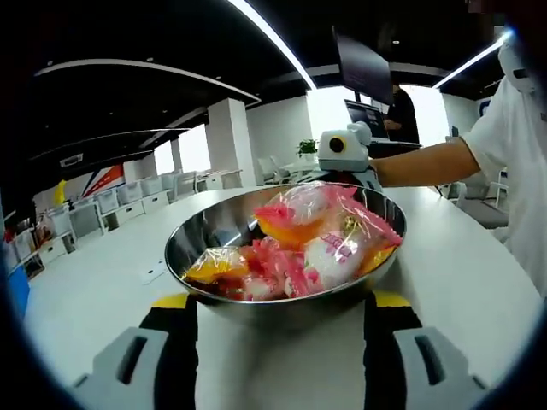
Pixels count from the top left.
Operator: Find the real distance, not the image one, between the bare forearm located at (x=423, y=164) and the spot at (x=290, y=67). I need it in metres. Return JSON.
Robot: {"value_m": 3.87}
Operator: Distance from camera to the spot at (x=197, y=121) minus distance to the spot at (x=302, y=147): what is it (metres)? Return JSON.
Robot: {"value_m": 1.70}
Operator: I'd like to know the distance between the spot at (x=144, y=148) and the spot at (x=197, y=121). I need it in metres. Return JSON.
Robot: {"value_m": 2.76}
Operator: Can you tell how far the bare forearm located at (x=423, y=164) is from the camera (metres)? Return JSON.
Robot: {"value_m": 0.25}
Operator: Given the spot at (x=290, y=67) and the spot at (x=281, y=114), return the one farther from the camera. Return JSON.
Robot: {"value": "spot at (x=281, y=114)"}
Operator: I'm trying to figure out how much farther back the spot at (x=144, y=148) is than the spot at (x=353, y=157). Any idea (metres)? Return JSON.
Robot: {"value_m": 4.88}
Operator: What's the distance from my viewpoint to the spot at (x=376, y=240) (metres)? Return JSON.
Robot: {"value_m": 0.10}
